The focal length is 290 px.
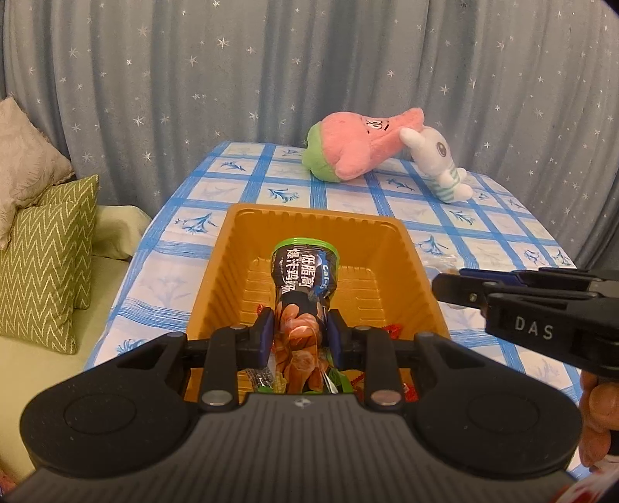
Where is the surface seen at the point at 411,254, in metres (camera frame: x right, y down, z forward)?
(0.120, 0.011, 0.302)

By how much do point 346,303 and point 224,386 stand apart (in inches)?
10.64

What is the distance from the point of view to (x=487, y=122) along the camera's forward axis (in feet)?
2.286

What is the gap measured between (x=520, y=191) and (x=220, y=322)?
104.9cm

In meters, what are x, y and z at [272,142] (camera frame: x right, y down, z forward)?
(-0.080, -0.282, 0.756)

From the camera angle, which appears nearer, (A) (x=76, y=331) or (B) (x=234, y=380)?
(B) (x=234, y=380)

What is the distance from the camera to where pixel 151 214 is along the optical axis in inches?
34.46

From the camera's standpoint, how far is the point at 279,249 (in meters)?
0.185

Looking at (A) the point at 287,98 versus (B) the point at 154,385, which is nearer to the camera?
(B) the point at 154,385

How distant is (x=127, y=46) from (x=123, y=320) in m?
0.716

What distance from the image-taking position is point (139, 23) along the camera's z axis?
49.2 cm

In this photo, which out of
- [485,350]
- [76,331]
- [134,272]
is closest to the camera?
[485,350]

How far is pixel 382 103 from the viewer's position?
63.7 cm

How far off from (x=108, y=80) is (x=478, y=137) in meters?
1.152

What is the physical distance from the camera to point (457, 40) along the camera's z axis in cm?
53.9

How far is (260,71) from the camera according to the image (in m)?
0.625

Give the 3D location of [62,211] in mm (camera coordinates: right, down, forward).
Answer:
(-600, -84, 535)

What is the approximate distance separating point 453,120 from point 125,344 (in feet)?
2.811

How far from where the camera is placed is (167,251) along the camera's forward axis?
354 millimetres

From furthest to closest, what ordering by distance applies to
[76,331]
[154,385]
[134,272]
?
[76,331]
[134,272]
[154,385]

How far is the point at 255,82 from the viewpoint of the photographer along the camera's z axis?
64.3cm

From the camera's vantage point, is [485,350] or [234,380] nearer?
[234,380]

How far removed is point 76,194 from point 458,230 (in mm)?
928
